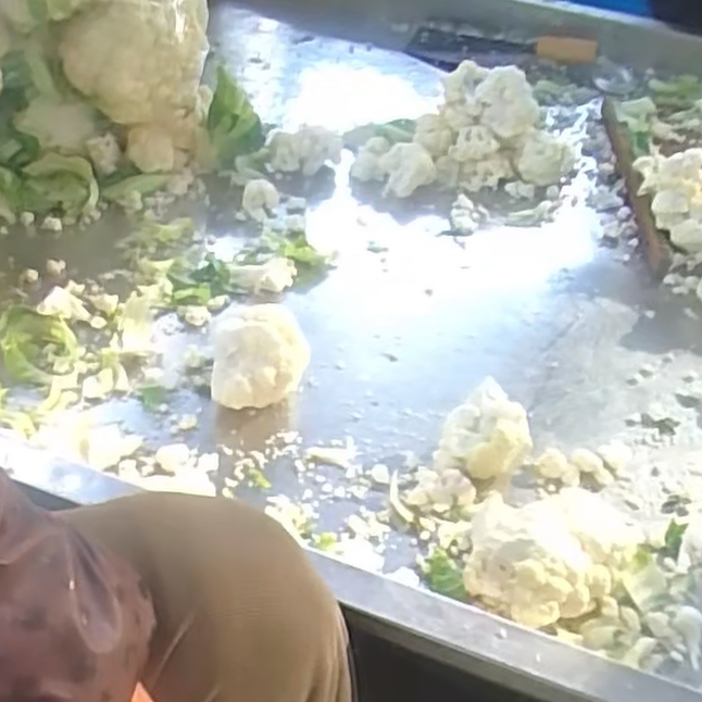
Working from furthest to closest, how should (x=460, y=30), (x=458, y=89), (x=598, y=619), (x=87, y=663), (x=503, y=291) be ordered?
(x=460, y=30) → (x=458, y=89) → (x=503, y=291) → (x=598, y=619) → (x=87, y=663)

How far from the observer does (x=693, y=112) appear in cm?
100.7

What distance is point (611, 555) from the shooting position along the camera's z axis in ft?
1.865

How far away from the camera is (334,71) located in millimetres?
1037

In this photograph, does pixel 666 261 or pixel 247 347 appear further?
pixel 666 261

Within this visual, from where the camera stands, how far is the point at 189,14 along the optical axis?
0.800 metres

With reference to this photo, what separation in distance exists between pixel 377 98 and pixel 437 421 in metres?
0.483

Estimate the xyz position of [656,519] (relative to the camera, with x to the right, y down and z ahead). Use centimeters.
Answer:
(23.9, 13.4, 65.8)

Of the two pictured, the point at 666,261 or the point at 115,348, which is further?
the point at 666,261

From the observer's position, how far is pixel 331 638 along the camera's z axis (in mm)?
420

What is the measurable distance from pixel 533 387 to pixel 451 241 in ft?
0.694

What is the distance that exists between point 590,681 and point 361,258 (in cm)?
48.8

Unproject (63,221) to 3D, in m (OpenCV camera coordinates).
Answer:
(-0.316, -0.143, 0.844)

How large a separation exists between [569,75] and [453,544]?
27.41 inches

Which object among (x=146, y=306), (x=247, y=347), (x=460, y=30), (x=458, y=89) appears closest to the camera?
(x=247, y=347)

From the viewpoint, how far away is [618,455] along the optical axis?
2.314 feet

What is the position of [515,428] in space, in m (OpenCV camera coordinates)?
(0.130, 0.063, 0.657)

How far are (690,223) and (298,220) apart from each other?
0.397 metres

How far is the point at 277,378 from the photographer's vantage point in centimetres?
65.9

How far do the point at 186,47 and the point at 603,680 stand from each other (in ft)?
2.233

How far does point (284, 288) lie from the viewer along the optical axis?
0.814 m

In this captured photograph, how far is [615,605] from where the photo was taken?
1.895 ft

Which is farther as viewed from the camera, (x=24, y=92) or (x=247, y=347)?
(x=24, y=92)
